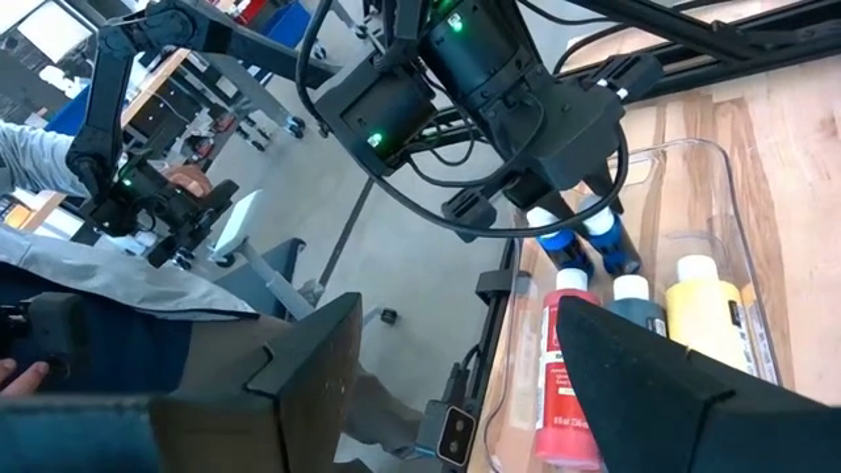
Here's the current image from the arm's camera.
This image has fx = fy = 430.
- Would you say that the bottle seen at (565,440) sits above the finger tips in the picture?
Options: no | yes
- no
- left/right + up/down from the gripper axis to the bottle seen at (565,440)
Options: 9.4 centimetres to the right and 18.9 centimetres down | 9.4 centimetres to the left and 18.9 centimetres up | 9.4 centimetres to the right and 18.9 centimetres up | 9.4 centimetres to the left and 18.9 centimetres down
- 9.4 centimetres to the right and 18.9 centimetres down
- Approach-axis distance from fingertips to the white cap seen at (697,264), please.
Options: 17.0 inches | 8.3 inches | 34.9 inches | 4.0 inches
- 8.3 inches
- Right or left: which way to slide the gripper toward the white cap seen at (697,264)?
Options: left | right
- right
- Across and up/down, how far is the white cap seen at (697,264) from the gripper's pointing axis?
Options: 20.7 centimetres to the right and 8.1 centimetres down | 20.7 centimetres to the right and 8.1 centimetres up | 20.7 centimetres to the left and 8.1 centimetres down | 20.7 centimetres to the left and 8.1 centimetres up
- 20.7 centimetres to the right and 8.1 centimetres down
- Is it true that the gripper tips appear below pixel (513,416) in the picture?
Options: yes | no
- no
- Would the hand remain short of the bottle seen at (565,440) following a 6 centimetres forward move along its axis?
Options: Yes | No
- Yes
